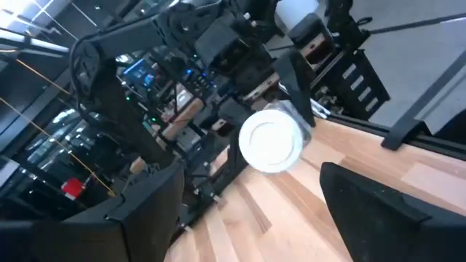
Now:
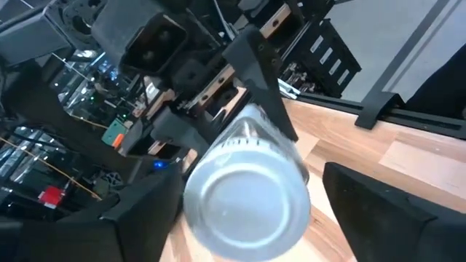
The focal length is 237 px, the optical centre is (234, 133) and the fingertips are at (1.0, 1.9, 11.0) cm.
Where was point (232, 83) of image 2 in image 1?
[277, 86]
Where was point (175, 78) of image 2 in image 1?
[238, 78]
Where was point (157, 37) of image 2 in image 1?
[232, 52]
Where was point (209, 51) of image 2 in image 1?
[263, 62]
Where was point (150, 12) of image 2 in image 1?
[231, 37]
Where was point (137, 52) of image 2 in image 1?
[219, 59]
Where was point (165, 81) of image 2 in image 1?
[231, 79]
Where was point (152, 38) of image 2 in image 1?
[228, 52]
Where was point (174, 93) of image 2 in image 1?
[236, 88]
